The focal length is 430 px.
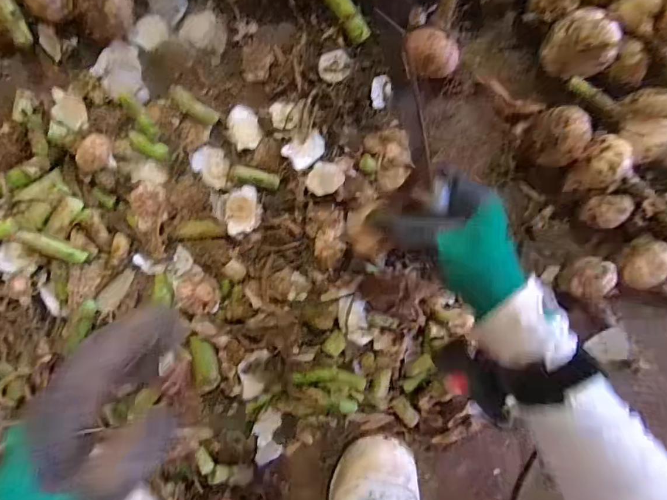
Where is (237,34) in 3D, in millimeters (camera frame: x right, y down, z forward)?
(-99, -219, 418)

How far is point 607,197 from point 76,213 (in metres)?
0.539

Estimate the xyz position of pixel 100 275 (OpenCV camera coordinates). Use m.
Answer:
(-0.222, 0.025, 0.382)

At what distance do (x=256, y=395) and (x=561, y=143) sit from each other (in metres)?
0.398

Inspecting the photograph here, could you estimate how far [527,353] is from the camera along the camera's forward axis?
0.316m

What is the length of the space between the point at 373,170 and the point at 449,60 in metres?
0.127

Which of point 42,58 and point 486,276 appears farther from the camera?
point 42,58

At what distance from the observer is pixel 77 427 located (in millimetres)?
203

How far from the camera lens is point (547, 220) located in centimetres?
51.9

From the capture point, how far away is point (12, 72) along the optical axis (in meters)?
0.381

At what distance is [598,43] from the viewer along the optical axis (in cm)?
45.4

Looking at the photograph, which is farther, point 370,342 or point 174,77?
point 370,342

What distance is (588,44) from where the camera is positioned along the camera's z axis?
18.04 inches

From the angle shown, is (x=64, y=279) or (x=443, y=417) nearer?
(x=64, y=279)

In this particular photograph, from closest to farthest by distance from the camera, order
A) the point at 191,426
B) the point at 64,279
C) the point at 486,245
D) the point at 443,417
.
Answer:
1. the point at 486,245
2. the point at 64,279
3. the point at 191,426
4. the point at 443,417

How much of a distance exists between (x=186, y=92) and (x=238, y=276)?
0.618 feet

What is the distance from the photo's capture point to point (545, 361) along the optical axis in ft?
1.026

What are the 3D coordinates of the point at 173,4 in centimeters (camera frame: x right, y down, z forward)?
(-16.0, -24.5, 40.3)

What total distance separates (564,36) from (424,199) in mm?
273

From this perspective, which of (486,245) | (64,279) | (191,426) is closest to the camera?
(486,245)

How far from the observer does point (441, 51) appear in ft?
1.393

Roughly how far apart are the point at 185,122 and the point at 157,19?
104mm

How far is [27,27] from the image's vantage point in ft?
1.157
